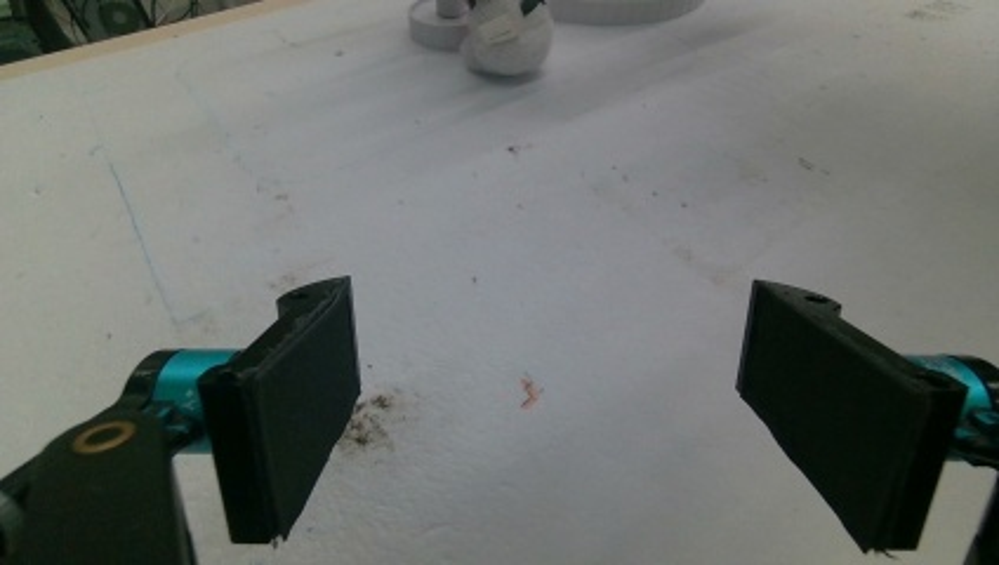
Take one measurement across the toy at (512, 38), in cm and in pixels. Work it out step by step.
True span ≈ 5.3 cm
Edge pixels: (465, 38), (552, 38)
Span in pixels = 552 - 465 = 87 px
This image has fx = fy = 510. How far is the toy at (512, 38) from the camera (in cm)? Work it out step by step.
Distance = focal length * true span / span in pixels = 510 * 5.3 / 87 = 31.1 cm
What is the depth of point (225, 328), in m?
0.19
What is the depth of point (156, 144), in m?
0.27
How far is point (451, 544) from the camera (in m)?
0.14
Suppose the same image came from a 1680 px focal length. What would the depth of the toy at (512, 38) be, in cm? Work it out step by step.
Distance = focal length * true span / span in pixels = 1680 * 5.3 / 87 = 102.3 cm
